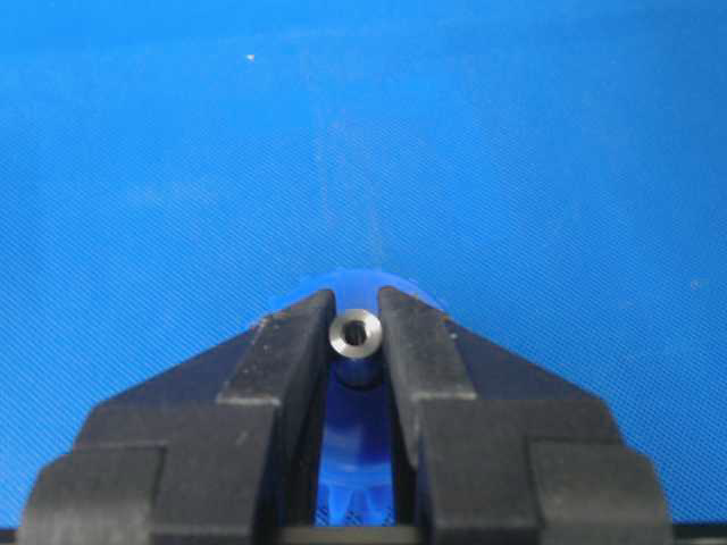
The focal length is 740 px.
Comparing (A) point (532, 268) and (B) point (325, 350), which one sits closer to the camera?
(B) point (325, 350)

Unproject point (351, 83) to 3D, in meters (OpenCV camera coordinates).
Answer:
(-0.003, -0.071, 0.262)

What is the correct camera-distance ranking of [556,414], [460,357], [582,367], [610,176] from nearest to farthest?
[556,414] → [460,357] → [582,367] → [610,176]

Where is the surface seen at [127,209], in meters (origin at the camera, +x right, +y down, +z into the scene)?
(-0.073, -0.023, 0.233)

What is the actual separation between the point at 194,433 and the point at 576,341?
0.154 m

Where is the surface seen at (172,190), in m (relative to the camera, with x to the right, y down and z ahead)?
(-0.060, -0.030, 0.237)

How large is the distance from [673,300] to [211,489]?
0.185 m

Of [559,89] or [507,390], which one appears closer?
[507,390]

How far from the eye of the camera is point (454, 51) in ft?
0.892

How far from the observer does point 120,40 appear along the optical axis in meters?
0.267

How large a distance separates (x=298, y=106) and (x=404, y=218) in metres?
0.058

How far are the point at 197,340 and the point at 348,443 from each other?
0.247 ft

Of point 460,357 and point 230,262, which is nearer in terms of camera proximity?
point 460,357

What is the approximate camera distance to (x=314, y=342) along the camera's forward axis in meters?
0.129

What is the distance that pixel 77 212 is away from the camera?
0.760 ft

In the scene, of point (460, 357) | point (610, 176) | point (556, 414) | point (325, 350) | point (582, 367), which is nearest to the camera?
point (556, 414)

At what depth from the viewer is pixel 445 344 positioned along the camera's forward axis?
11.8 cm

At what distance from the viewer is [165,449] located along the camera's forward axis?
0.086m

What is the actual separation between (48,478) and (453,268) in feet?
0.532

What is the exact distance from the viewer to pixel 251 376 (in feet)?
0.351

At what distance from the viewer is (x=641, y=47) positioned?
277 millimetres

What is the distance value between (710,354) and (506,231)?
0.232 ft

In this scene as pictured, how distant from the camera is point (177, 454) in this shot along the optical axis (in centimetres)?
8.5
